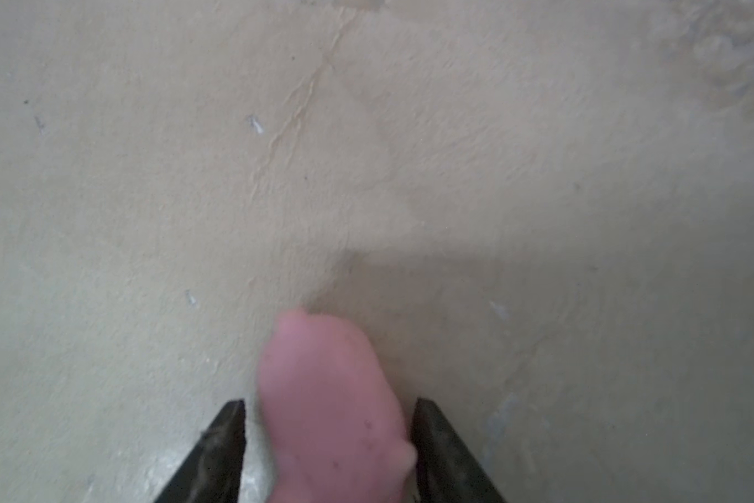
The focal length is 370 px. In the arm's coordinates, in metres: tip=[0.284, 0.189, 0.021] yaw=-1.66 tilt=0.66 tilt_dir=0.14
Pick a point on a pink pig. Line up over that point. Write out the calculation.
Pink pig: pixel (345, 456)
Where the gripper would land: (325, 429)
Error right in the picture ≈ 0.007 m
Error up in the picture ≈ 0.000 m
Picture right, in the arm's axes = (cos(yaw), sin(yaw)) = (cos(-1.66), sin(-1.66)) = (-0.089, -0.996)
Picture up, in the arm's axes = (-sin(yaw), cos(yaw)) = (0.996, -0.089)
Move = error right × picture right + error up × picture up = 0.007 × (-0.089, -0.996) + 0.000 × (0.996, -0.089) = (-0.001, -0.007) m
Target = tip + move = (0.284, 0.189) + (-0.001, -0.007) = (0.283, 0.182) m
Length of the move = √((-0.001)² + (-0.007)²) = 0.007 m
Lined up before the move (within 0.02 m)? 0.007 < 0.02, so yes
